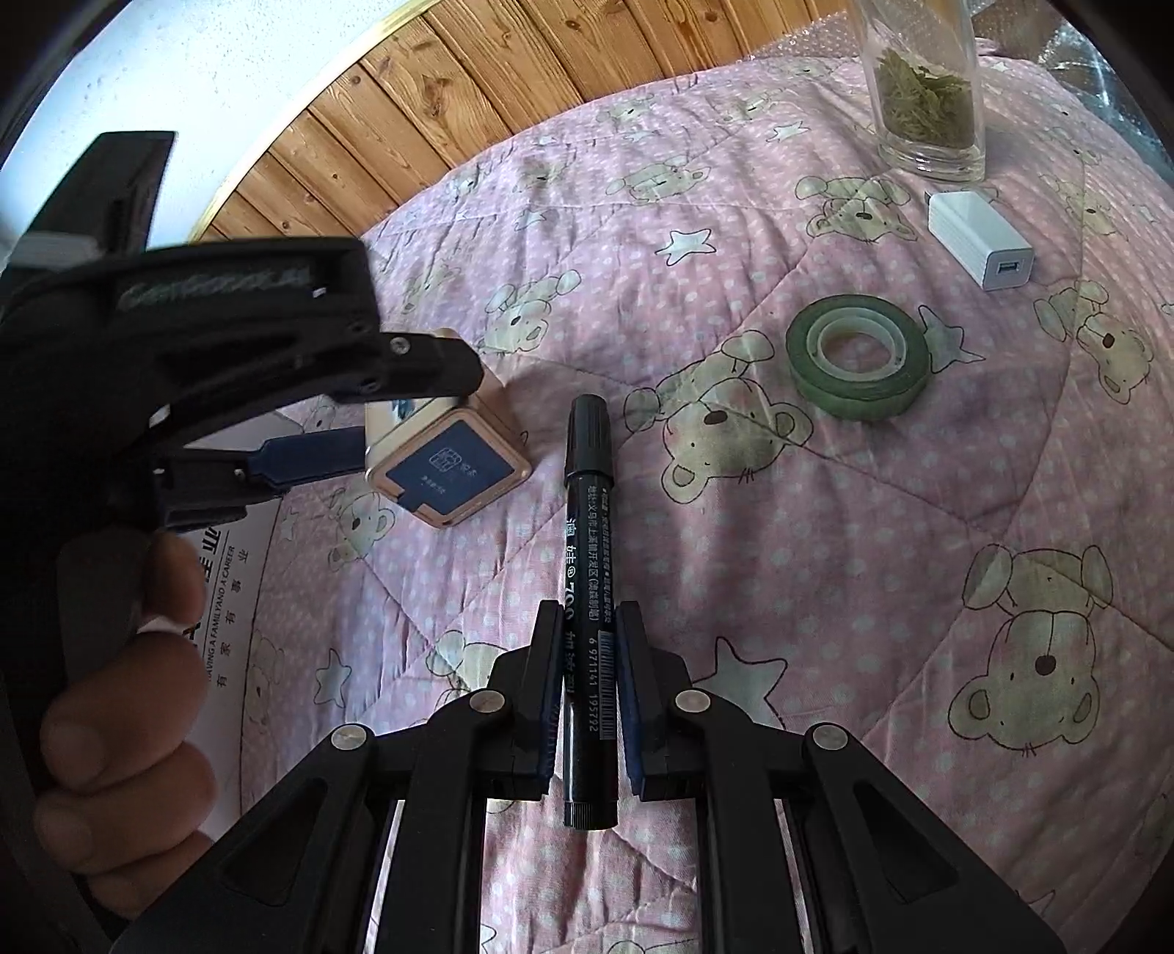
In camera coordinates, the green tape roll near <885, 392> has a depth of 10.9 cm.
